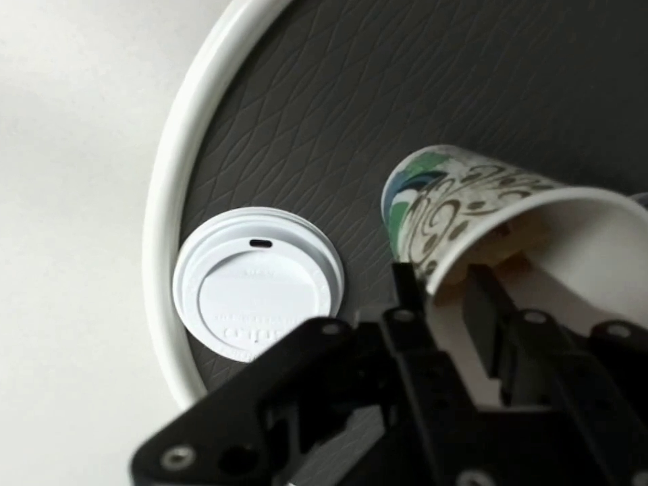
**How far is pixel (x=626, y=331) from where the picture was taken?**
0.115 m

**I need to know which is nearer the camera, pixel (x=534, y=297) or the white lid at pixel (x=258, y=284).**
pixel (x=534, y=297)

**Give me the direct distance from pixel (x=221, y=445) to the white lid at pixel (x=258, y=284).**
0.177 m

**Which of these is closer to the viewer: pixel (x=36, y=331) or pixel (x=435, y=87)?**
pixel (x=435, y=87)

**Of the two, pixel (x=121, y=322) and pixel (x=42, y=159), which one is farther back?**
pixel (x=121, y=322)

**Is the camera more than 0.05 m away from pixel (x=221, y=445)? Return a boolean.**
true

